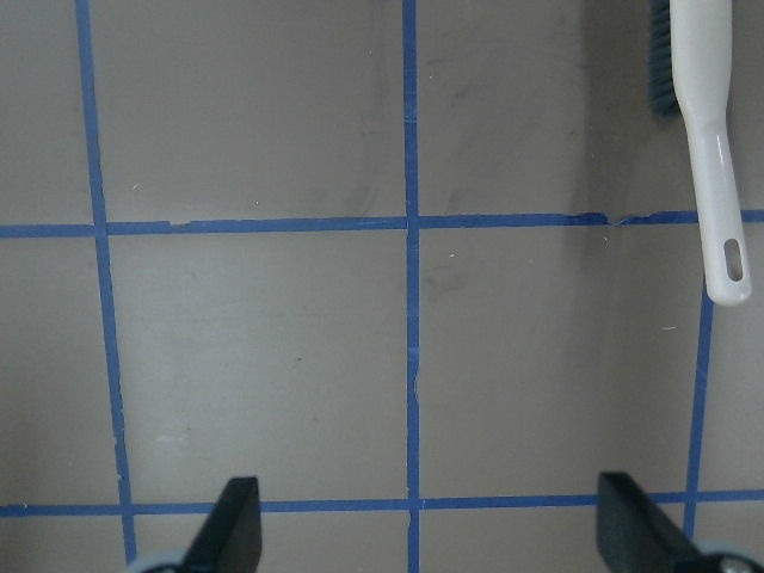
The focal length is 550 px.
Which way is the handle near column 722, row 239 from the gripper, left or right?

right

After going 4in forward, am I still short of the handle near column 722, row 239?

yes

